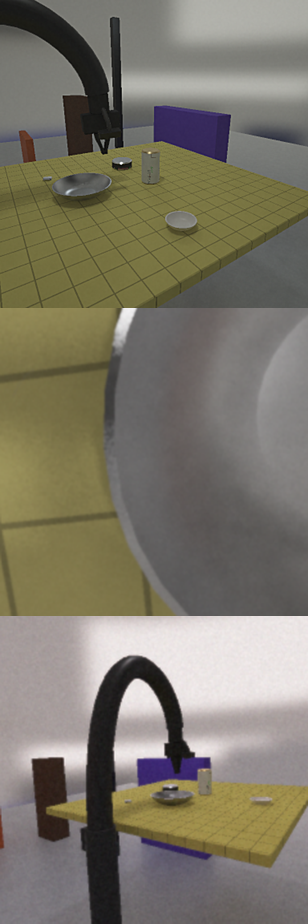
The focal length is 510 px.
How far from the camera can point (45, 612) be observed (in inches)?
7.89

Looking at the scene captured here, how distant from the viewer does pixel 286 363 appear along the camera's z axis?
0.605ft

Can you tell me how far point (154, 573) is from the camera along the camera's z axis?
0.516ft

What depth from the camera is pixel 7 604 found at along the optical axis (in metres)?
0.198

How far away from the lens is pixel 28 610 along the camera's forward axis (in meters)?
0.199

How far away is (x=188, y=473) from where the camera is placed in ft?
0.587
